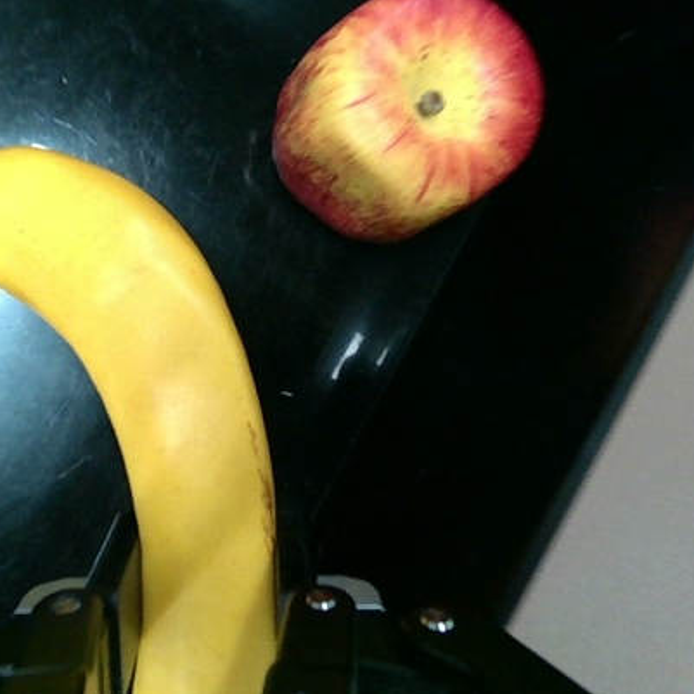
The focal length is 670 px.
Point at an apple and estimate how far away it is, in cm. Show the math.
Position in the image: (409, 111)
Edge pixels: (298, 199), (515, 25)
Size in pixels = sqrt((515 - 298)**2 + (199 - 25)**2) = 278 px
Physical size ~ 7.6 cm
Distance from the camera = focal length * physical size / size in pixels = 670 * 7.6 / 278 = 18.3 cm
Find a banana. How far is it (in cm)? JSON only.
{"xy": [54, 227], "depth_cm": 14.1}
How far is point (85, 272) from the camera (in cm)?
14.1
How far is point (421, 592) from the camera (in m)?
0.166
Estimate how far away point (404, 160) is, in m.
0.169
